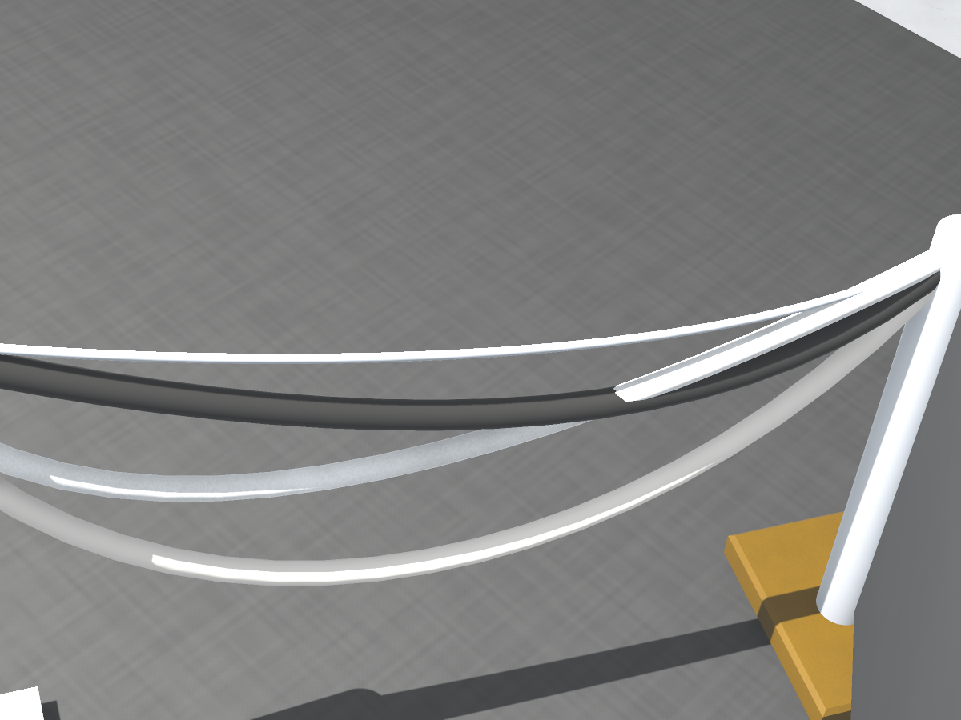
* **camera-nearest of pixel column 876, row 679 and pixel column 902, row 424:** pixel column 876, row 679
* **camera-nearest of pixel column 156, row 566 and pixel column 850, row 478:** pixel column 156, row 566
* **camera-nearest of pixel column 822, row 578 and pixel column 860, row 712:** pixel column 860, row 712
* **pixel column 495, row 439 depth (from camera) (millimeters):** 615
